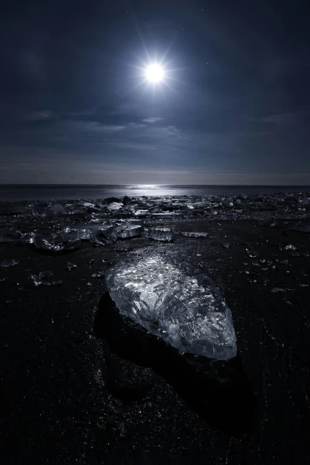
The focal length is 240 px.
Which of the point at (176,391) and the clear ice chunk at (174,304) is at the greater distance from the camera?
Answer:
clear ice chunk at (174,304)
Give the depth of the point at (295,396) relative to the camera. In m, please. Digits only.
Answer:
0.519
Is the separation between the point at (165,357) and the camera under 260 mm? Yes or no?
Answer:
No
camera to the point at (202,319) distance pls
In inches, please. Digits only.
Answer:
24.9
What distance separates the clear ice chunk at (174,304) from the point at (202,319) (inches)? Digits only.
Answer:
3.4
